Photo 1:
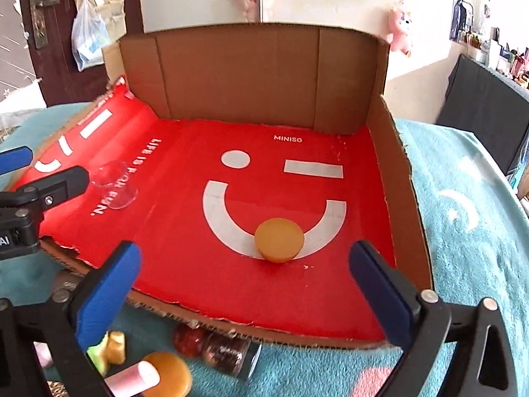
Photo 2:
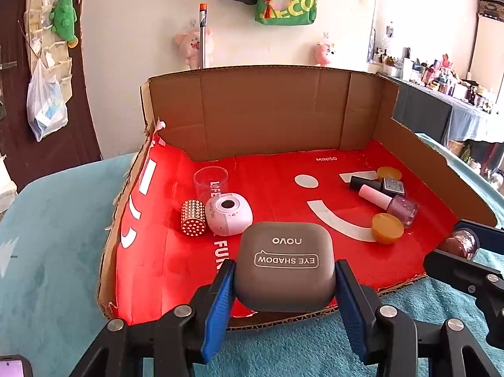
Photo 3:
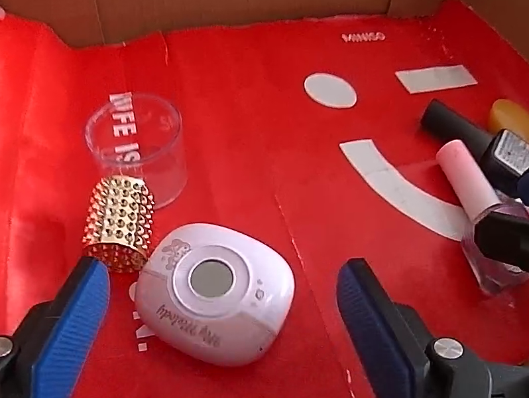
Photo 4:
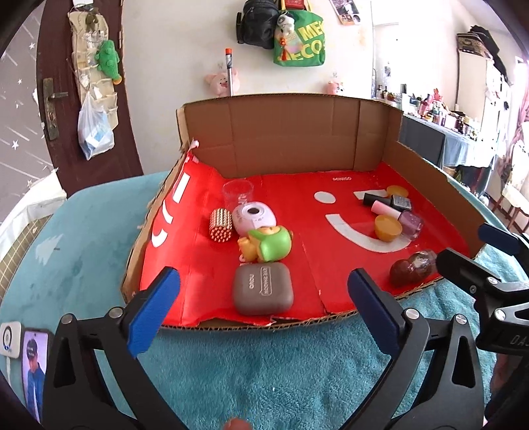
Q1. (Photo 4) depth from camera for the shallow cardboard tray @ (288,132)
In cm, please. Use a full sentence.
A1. The shallow cardboard tray @ (288,132) lies at roughly 30.4 cm from the camera.

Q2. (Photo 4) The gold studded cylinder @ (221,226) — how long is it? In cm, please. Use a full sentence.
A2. Based on the photo, the length of the gold studded cylinder @ (221,226) is estimated at 3.9 cm.

